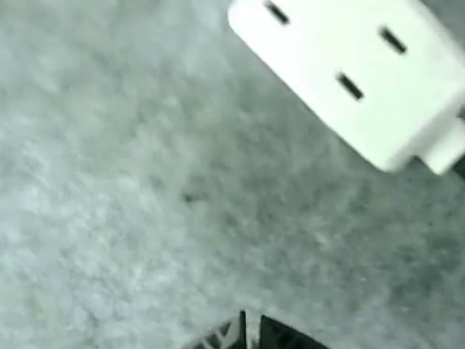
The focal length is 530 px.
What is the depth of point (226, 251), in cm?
14.0
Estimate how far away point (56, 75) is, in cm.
14.2
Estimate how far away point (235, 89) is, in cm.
13.2
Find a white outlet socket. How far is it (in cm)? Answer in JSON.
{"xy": [352, 62], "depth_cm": 10.5}
